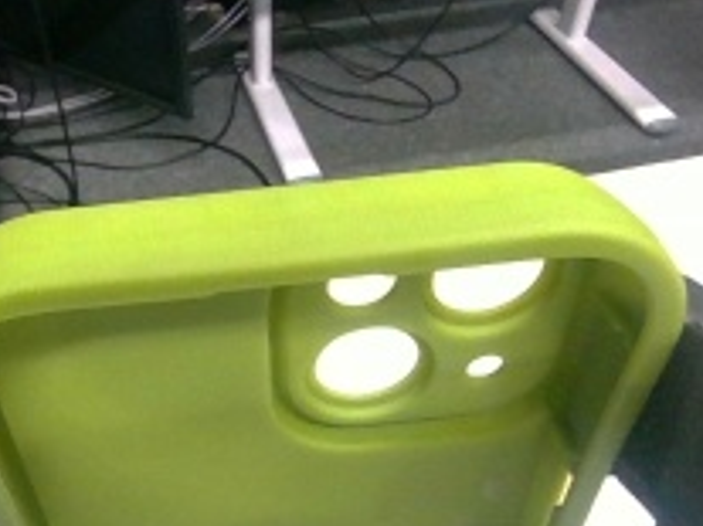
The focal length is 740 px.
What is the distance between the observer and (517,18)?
2021mm

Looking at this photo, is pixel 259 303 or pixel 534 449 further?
pixel 534 449

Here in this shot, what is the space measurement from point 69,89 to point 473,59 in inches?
38.78

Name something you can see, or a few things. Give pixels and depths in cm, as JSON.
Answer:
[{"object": "green case", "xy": [290, 429], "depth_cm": 8.7}]

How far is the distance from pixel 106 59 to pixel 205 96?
31.7 centimetres

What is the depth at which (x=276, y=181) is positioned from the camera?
1.521m

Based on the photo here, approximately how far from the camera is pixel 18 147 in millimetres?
1482

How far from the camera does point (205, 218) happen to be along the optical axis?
0.224 ft

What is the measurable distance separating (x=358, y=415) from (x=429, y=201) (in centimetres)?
3.1

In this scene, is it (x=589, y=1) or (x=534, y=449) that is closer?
(x=534, y=449)

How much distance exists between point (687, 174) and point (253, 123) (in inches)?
51.05

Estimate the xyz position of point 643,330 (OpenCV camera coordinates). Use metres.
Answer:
(0.028, 0.007, 0.079)

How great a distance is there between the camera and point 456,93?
1771 mm

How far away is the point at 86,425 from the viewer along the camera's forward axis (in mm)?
79

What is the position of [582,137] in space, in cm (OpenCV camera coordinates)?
(47.9, -26.9, 167.8)

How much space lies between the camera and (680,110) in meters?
1.770

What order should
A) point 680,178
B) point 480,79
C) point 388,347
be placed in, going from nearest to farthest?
point 388,347 → point 680,178 → point 480,79

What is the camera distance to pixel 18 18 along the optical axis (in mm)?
1395
